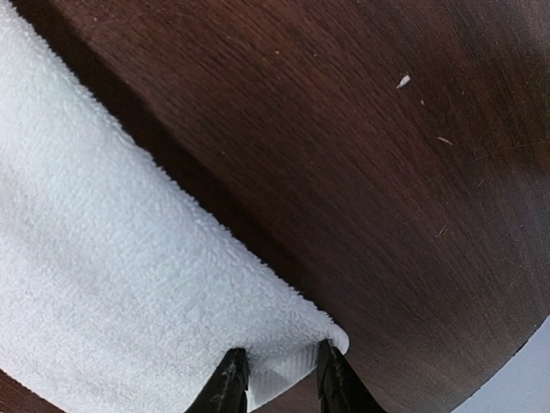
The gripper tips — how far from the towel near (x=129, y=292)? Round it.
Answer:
2 in.
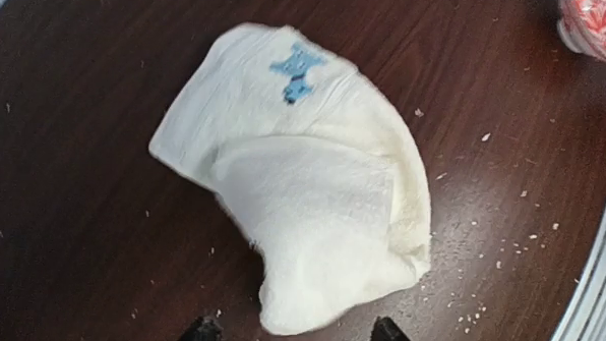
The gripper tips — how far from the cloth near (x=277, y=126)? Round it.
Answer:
7 in.
